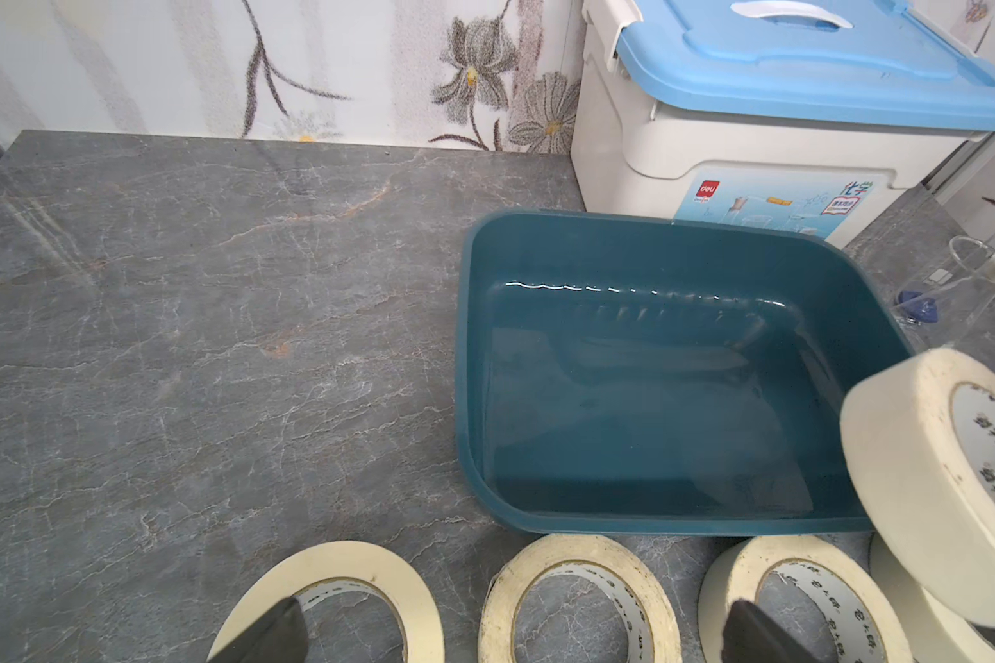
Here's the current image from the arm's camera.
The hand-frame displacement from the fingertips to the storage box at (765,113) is one hundred seventy-six millimetres to the right, one hundred eight millimetres up and two hundred seventy-seven millimetres forward.
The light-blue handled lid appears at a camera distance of three hundred twenty-three millimetres.
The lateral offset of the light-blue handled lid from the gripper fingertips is two hundred thirty-six millimetres to the right.
